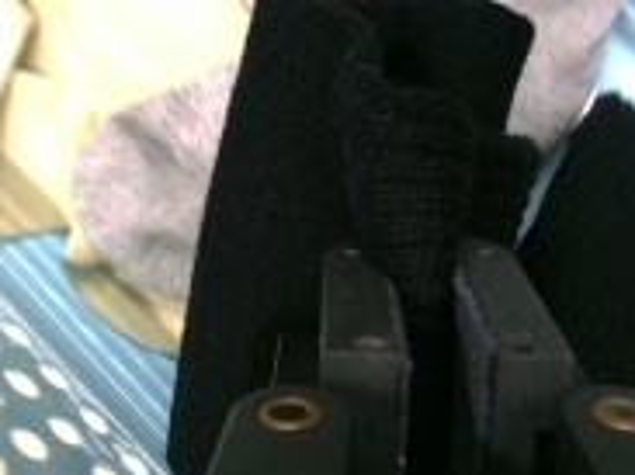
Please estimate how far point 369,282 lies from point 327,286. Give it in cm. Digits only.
0.5

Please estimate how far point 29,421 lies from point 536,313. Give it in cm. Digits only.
12.2

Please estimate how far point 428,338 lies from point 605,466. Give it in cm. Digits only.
3.4

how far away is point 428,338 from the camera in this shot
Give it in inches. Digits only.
3.7

